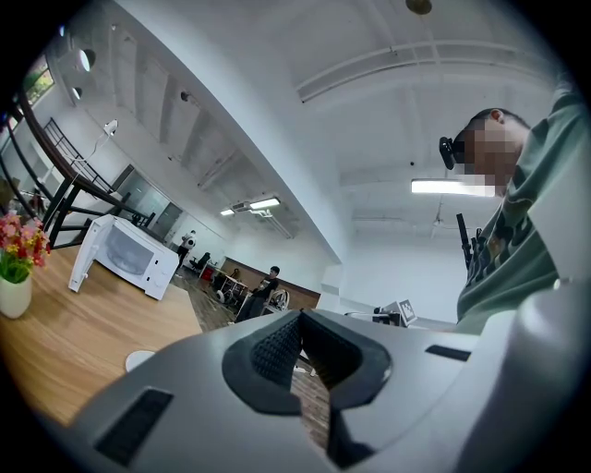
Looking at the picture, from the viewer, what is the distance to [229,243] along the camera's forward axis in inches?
237.32

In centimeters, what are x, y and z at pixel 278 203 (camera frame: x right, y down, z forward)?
(-42.6, -83.6, 310.8)

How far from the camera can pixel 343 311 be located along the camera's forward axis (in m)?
2.439

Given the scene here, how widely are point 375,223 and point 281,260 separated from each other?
8.772 feet

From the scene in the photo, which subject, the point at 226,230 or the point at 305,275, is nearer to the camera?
the point at 305,275

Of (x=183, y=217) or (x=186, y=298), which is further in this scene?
(x=183, y=217)

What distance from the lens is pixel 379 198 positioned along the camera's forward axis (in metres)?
2.371

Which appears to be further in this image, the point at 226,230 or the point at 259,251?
the point at 226,230

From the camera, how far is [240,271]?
189.93 inches

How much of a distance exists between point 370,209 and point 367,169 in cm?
89.5

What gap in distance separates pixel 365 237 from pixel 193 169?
20.540 ft

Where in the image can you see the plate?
(141, 357)

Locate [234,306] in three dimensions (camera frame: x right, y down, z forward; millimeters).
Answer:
(-1870, 1954, 3737)

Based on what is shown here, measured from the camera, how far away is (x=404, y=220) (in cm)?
231.3

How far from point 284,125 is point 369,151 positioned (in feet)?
4.407

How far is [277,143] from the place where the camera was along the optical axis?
1.336 metres

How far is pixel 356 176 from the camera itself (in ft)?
7.516

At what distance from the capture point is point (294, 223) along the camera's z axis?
4271mm

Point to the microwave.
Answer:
(124, 254)
